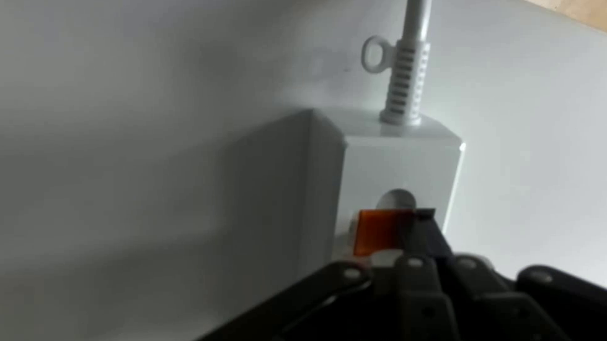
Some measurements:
Measured point to point, the orange switch @ column 377, row 231 and the spot at column 544, row 326 are 8.1cm apart.
The spot at column 119, row 201 lies at roughly 18.6cm from the camera.
Straight-line distance, the spot at column 119, row 201 to the spot at column 366, row 231: 9.8cm.
